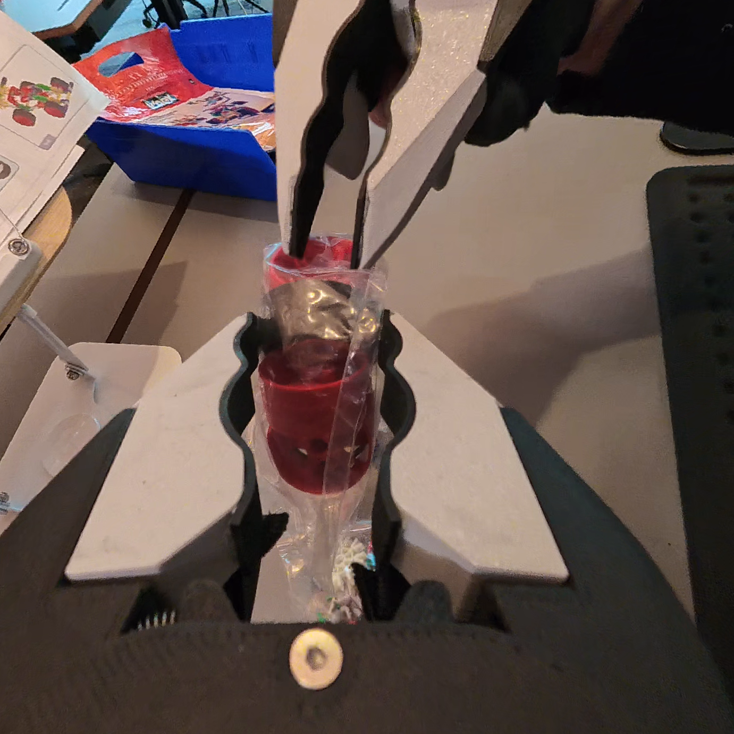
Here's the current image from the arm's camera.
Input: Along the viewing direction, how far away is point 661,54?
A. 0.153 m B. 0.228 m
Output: B.
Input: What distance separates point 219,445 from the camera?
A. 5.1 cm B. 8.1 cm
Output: B.
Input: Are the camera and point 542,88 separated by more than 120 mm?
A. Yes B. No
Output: A.
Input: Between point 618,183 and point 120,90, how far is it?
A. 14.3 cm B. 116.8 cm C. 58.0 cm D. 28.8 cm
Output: C.
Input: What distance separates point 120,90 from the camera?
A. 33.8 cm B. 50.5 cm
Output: B.
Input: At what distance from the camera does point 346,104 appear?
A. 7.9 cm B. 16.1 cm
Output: B.
